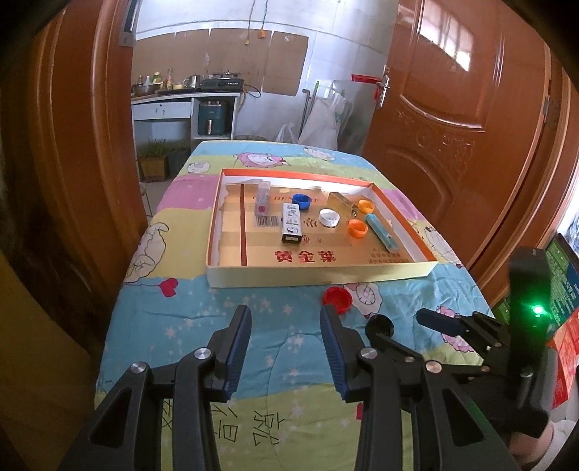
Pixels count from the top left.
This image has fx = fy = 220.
distance between the shallow cardboard tray at (x=326, y=272) and the red cap at (x=337, y=297):
30 mm
measured distance the spot at pixel (x=149, y=183) to the black cap at (x=380, y=323):
1954 mm
depth difference (the kitchen counter at (x=181, y=97) farther than the red cap at (x=337, y=297)):
917 mm
depth at the shallow cardboard tray at (x=326, y=272):
228 mm
the spot at pixel (x=398, y=215) depth from viewpoint:
348 mm
